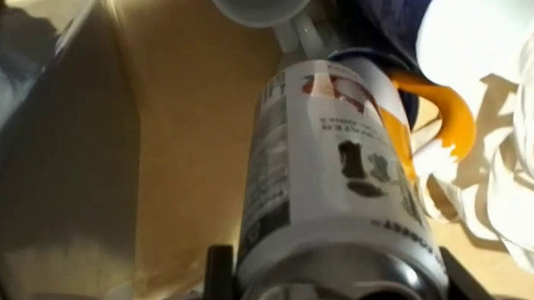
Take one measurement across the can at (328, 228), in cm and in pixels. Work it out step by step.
True size ≈ 4.8 cm
Endpoints: (240, 232), (426, 225)
Size in the image = √((426 - 240)² + (232 - 225)²) = 186 px
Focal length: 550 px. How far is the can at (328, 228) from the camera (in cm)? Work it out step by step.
Depth = focal length × true size / size in the image = 550 × 4.8 / 186 = 14.2 cm
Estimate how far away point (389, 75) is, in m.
0.38
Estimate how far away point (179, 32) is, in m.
0.44
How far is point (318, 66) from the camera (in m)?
0.22
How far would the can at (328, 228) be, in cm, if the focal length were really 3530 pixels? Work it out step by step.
Depth = focal length × true size / size in the image = 3530 × 4.8 / 186 = 91.1 cm
